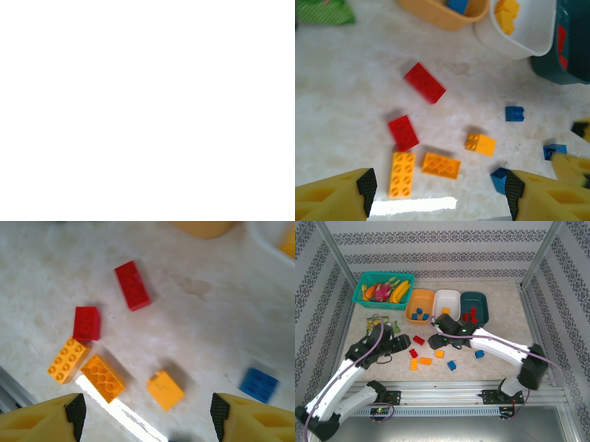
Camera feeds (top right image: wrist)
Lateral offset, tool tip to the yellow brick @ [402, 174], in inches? left by 2.2 in
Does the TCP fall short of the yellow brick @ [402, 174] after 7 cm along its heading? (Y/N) Y
